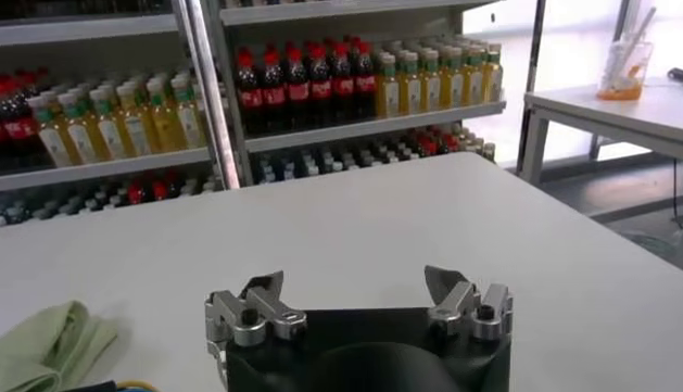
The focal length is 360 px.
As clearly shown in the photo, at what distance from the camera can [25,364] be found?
0.299m

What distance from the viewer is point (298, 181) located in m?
0.614

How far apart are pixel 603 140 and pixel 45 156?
8.997 ft

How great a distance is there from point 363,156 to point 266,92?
0.415 metres

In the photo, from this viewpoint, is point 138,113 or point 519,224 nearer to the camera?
point 519,224

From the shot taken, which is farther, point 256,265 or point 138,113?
point 138,113

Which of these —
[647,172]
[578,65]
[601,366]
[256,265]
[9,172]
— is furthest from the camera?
[647,172]

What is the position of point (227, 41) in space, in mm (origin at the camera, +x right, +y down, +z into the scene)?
(-318, -429, 1007)

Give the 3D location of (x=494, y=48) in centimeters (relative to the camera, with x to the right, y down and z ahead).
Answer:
(50.6, -48.7, 117.9)

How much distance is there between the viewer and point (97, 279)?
0.415 m

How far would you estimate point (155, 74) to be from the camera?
1.134m

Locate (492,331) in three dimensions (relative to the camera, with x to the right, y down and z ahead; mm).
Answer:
(63, 57, 148)

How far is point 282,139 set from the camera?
109.9 centimetres

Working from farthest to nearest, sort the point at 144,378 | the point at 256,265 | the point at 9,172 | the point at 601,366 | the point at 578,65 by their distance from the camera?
the point at 578,65
the point at 9,172
the point at 256,265
the point at 144,378
the point at 601,366

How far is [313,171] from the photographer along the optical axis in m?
1.175

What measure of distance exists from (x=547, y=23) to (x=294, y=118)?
4.944 ft

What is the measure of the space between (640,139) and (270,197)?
0.799m

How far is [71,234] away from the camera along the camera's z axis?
51.5 centimetres

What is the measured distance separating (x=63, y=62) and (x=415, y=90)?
1173mm

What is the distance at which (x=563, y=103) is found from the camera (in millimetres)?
948

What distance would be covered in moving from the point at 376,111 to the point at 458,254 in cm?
85.1

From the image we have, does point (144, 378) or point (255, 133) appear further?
point (255, 133)

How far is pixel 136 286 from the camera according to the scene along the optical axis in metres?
0.398
